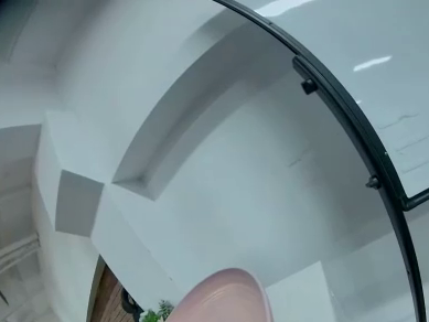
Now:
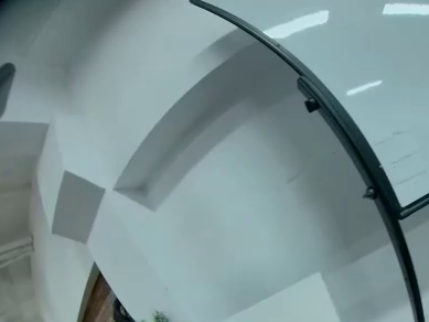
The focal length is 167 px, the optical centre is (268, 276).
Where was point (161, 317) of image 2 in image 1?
[167, 305]
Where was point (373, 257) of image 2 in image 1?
[378, 244]
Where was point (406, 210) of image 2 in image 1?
[412, 201]
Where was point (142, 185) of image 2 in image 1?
[141, 176]
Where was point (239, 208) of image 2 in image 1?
[240, 195]
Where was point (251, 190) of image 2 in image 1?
[252, 175]
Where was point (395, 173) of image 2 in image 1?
[401, 161]
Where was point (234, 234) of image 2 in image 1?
[235, 221]
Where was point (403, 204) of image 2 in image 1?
[409, 195]
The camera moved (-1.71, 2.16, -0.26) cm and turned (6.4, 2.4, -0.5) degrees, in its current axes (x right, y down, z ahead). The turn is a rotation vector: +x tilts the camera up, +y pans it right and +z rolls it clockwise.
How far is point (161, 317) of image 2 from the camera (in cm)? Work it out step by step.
Match in image 1: (167, 305)
Lens distortion: too large to triangulate
Estimated depth ~ 62.4 cm
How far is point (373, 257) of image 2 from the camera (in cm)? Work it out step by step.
Match in image 1: (378, 244)
Lens distortion: too large to triangulate
Estimated depth ~ 58.7 cm
